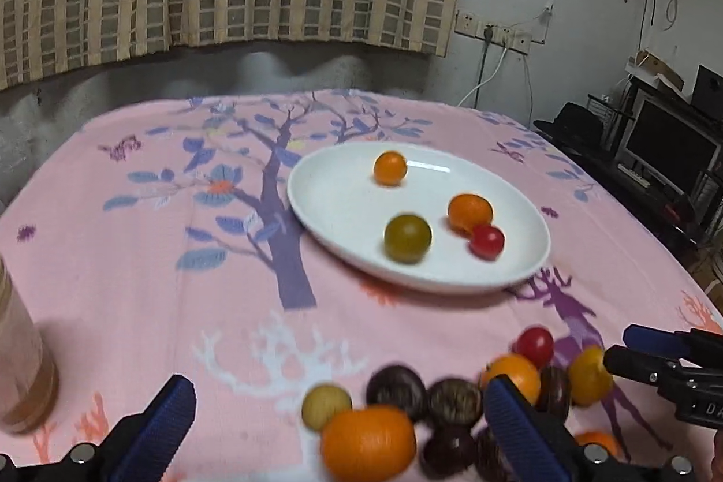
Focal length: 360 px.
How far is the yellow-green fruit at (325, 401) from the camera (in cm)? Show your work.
Real size ≈ 2.7 cm
Edge pixels: (302, 419), (343, 389)
Apparent size = √((343 − 302)² + (419 − 389)²) = 51 px
Depth = focal length × real size ÷ apparent size = 360 × 2.7 ÷ 51 = 19.1 cm
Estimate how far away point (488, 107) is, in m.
1.131
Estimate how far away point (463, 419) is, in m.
0.174
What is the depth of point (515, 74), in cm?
105.3
